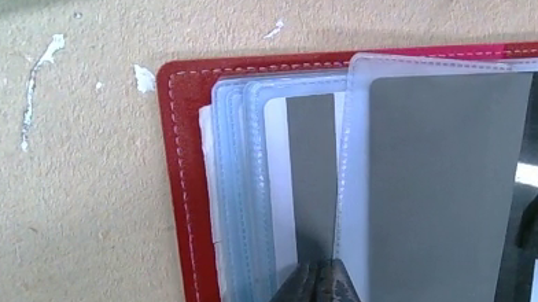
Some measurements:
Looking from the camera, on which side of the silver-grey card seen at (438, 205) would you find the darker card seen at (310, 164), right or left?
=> Left
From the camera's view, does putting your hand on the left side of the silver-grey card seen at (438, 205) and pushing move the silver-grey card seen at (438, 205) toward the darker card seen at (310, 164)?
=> No
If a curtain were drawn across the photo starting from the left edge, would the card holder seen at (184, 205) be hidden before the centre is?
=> Yes
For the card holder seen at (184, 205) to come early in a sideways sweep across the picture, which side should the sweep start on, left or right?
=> Left
